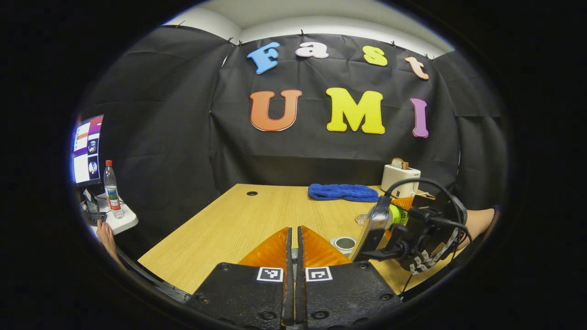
Which is the closer of the two, the point at <345, 69> or the point at <236, 201>? Answer: The point at <236, 201>.
Give a pixel on a wooden table, and its distance along the optical axis in mm. If it isn't there, say 'missing'. Answer: <229, 224>, 382 millimetres
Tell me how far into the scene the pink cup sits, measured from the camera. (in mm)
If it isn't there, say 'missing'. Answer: missing
Depth estimate for the blue cloth, please. (in mm)
If it isn't there, say 'missing'. Answer: 614 millimetres.
Depth reading at the point at <323, 228>, in mm? Answer: 393 millimetres.
